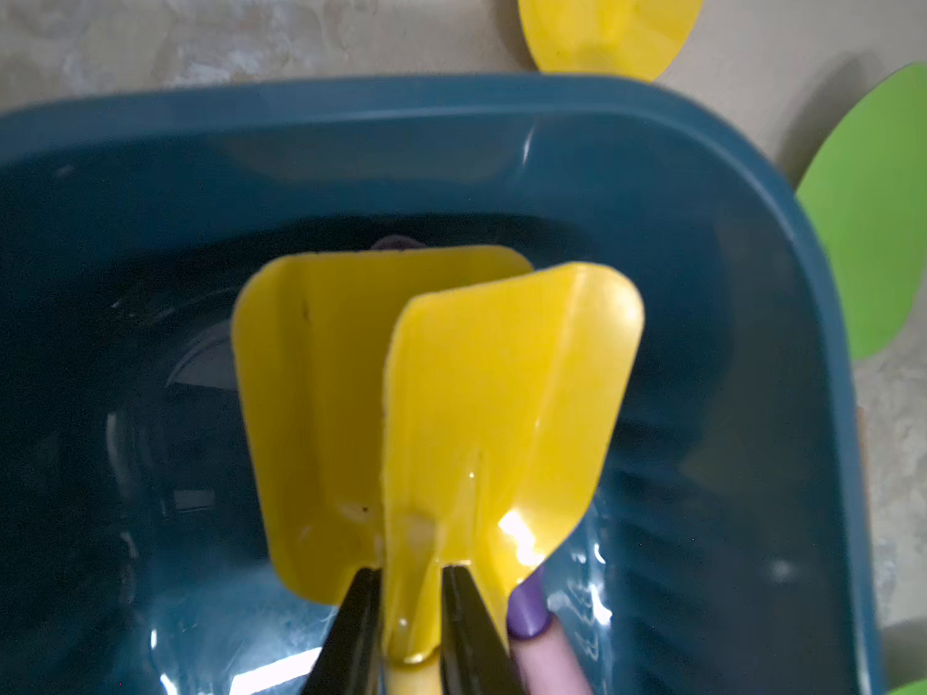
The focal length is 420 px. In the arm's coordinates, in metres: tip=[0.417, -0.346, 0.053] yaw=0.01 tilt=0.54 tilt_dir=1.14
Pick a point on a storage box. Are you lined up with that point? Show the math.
Storage box: at (31, 177)
Going straight down, the gripper lands at: (415, 587)
Gap right in the picture ~ -0.058 m
Gap up in the picture ~ 0.071 m
Picture right, in the arm's axes = (cos(yaw), sin(yaw)) = (cos(0.01), sin(0.01)) = (1.000, 0.010)
Picture up, in the arm's axes = (-sin(yaw), cos(yaw)) = (-0.010, 1.000)
Move = gap right * picture right + gap up * picture up = -0.058 * (1.000, 0.010) + 0.071 * (-0.010, 1.000) = (-0.059, 0.070) m
New position = tip + move = (0.417, -0.346) + (-0.059, 0.070) = (0.358, -0.276) m
Length of the move = sqrt((-0.059)**2 + 0.070**2) = 0.092 m
Lined up (within 0.02 m)? 0.092 >= 0.02, so no
